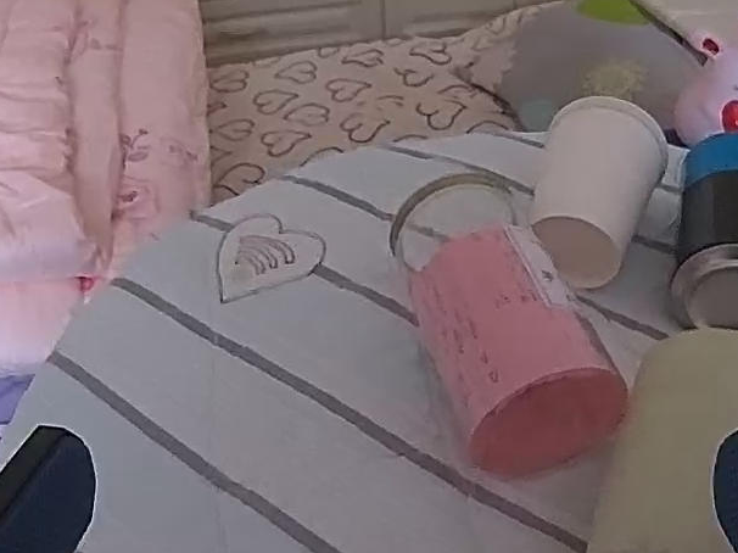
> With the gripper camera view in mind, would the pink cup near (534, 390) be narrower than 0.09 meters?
Yes.
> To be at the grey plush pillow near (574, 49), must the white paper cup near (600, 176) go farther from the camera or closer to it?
Farther.
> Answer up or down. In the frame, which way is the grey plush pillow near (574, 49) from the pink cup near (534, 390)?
Up.
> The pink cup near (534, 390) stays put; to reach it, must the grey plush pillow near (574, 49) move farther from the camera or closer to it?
Closer.
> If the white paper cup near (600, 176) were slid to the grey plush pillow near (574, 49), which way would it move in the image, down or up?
Up.
